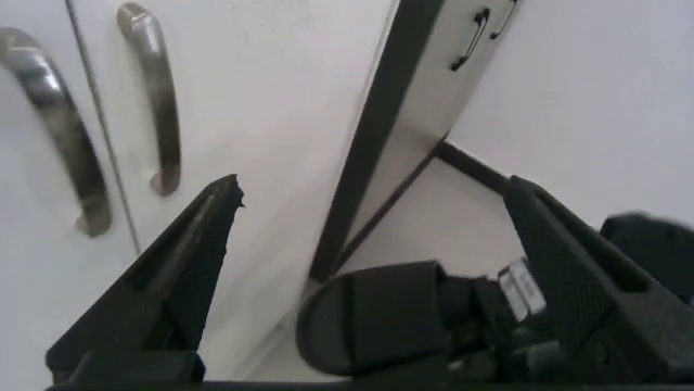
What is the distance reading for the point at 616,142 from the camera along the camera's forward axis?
1.063 m

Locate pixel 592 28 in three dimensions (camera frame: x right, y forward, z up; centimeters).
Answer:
(67.9, 94.3, 47.0)

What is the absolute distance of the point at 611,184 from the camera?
3.725ft

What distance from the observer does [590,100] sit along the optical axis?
3.401ft

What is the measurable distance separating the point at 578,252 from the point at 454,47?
2.054ft

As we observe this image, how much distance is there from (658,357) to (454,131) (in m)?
1.314

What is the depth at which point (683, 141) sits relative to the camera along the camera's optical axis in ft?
3.225

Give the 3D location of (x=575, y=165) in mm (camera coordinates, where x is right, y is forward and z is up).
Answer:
(769, 1157, 120)

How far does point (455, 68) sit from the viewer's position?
708 mm

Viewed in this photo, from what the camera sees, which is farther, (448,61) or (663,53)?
(663,53)

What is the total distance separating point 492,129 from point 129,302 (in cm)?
131.2

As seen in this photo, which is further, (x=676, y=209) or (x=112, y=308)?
(x=676, y=209)

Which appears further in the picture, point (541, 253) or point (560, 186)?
point (560, 186)

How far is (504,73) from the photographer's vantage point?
1.112 metres

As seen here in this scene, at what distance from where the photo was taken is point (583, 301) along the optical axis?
0.087m

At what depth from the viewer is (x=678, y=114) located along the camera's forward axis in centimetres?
95.6

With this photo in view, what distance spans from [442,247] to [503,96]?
53.3 centimetres

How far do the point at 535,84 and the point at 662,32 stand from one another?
0.303m

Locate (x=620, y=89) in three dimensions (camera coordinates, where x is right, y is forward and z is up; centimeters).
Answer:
(79.0, 98.7, 31.9)

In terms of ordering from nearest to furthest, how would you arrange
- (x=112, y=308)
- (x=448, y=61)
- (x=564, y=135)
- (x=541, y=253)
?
1. (x=112, y=308)
2. (x=541, y=253)
3. (x=448, y=61)
4. (x=564, y=135)

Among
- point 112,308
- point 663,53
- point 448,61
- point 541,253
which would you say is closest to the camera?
point 112,308

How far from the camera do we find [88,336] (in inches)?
2.70

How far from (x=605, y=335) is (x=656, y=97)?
48.61 inches
